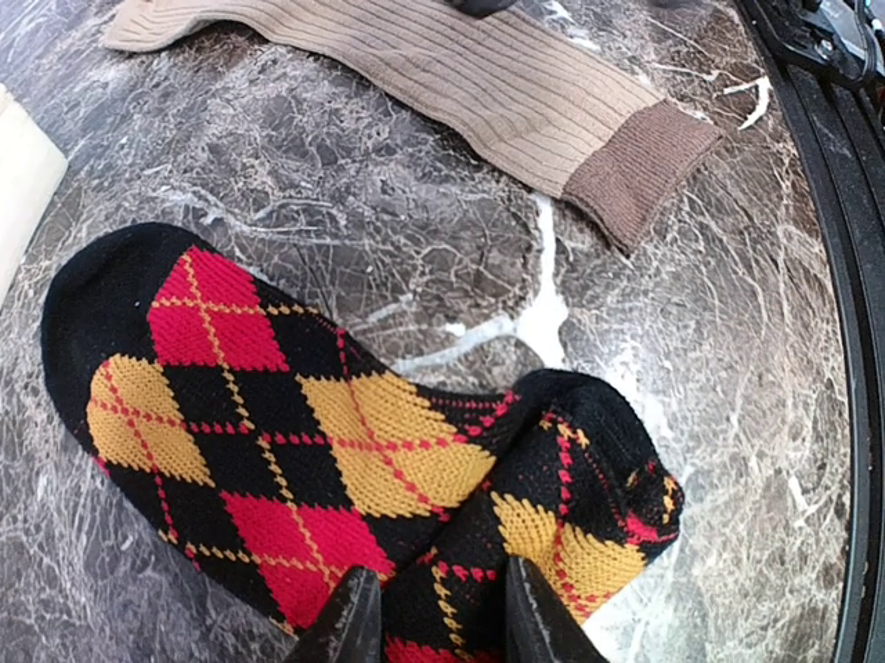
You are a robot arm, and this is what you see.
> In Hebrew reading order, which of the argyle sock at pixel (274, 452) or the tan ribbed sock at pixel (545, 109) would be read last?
The argyle sock
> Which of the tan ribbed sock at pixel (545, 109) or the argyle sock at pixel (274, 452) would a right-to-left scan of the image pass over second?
The argyle sock
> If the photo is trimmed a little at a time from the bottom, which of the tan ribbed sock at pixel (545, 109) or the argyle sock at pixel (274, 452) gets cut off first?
The argyle sock
